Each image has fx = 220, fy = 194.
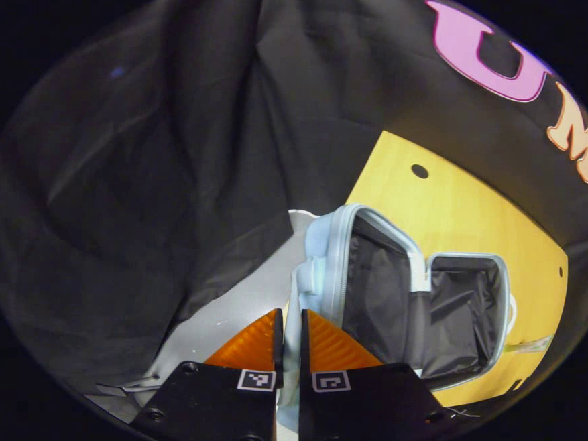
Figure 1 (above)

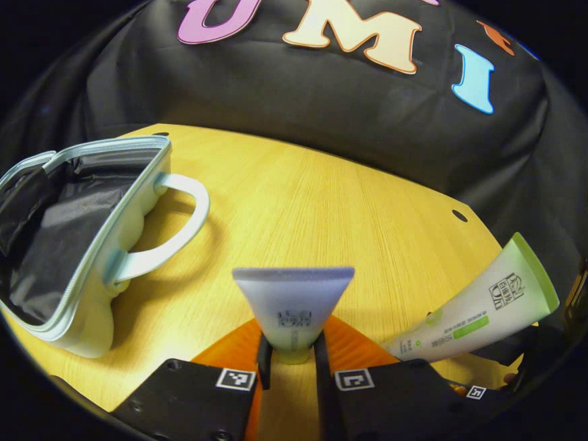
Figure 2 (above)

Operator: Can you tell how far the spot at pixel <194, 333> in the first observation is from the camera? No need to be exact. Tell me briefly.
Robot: Roughly 85 cm.
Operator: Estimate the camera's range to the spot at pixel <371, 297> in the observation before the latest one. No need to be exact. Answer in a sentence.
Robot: Its depth is about 29 cm.
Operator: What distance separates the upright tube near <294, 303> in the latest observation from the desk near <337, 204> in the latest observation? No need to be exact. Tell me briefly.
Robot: Looks like 28 cm.
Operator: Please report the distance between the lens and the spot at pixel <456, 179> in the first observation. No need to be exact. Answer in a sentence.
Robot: It's about 48 cm away.
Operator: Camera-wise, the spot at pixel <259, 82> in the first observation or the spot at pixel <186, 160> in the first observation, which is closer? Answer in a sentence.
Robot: The spot at pixel <186, 160> in the first observation is nearer.
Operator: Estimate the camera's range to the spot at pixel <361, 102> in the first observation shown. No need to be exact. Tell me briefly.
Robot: 51 cm or so.
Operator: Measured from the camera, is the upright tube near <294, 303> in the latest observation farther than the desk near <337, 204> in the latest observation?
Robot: no
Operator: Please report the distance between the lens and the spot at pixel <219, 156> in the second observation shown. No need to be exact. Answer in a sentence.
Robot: I'd estimate 40 cm.
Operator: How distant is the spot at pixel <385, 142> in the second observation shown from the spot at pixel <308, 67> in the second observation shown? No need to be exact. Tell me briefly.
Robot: Around 30 cm.
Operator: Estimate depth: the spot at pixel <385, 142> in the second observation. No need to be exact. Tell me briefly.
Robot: 49 cm from the camera.
